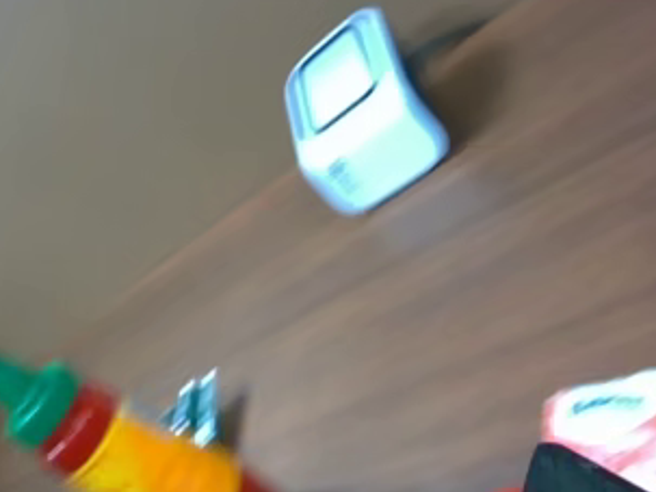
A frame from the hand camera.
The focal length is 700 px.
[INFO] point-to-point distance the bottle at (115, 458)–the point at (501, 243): 23.3 cm
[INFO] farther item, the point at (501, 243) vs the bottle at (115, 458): the point at (501, 243)
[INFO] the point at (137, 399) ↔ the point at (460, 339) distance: 34.7 cm
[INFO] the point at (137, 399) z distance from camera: 61.8 cm
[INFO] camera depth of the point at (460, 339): 38.2 cm
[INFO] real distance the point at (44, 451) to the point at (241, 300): 30.0 cm
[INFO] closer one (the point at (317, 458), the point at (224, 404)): the point at (317, 458)
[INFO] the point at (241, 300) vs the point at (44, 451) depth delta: 29.1 cm
